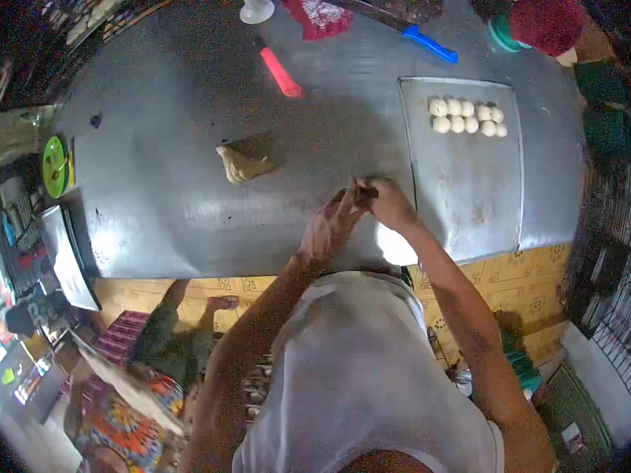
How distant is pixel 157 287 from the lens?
4.581 ft

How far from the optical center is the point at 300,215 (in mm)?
514

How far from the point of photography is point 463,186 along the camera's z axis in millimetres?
476

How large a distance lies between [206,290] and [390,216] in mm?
1552

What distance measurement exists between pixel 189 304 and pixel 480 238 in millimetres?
1800

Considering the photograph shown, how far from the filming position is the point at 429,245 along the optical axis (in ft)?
1.231

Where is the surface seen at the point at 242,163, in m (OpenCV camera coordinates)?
(-0.148, -0.147, 0.457)

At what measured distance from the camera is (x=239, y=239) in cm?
54.7

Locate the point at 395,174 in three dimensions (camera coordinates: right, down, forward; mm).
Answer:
(166, -129, 476)

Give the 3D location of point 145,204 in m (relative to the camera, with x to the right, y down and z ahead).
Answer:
(-0.452, -0.085, 0.526)

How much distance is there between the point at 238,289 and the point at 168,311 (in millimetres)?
539

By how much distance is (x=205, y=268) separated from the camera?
58.8 cm

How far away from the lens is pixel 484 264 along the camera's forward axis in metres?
1.369

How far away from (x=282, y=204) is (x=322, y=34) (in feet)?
1.265

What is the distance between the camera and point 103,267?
61.1cm

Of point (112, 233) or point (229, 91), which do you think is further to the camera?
point (112, 233)

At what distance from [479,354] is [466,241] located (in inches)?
11.45

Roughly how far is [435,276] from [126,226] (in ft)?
2.584

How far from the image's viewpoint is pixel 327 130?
1.482 ft
